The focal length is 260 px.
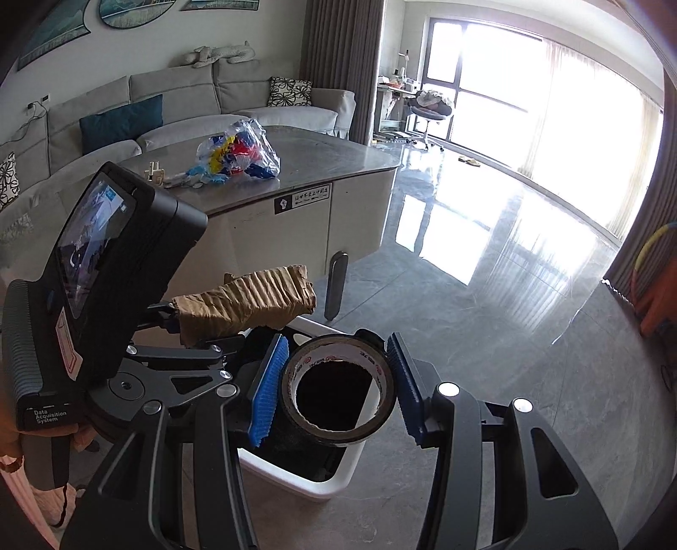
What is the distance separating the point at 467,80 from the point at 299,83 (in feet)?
8.278

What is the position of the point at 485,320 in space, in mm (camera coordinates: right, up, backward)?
(499, -140, -765)

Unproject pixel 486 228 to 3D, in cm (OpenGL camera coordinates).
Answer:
(87.4, 29.2, -132.5)

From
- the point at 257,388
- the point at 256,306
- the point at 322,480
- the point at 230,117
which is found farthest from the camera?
the point at 230,117

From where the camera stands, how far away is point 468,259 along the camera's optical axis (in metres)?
1.040

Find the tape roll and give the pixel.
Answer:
(338, 389)

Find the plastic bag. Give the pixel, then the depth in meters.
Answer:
[239, 154], 0.351 meters

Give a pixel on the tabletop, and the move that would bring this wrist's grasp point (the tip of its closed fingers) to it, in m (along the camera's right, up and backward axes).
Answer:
(338,156), offset (0.001, 0.316, -0.422)

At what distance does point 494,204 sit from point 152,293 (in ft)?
7.095

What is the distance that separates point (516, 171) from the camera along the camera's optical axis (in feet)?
8.872

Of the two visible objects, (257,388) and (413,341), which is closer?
(257,388)

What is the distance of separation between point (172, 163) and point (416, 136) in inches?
140.91

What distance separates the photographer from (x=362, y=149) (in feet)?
2.102

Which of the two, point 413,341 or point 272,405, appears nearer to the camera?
point 272,405

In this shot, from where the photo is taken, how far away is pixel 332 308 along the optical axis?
69.0 cm

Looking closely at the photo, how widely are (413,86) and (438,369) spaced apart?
144.34 inches

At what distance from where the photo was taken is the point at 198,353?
0.425ft

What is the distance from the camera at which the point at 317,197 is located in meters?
0.442

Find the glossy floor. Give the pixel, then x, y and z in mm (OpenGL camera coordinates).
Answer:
(486, 338), at (465, -188, -700)

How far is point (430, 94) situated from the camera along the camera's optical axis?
2.588m

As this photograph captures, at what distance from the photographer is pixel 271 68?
1772 millimetres
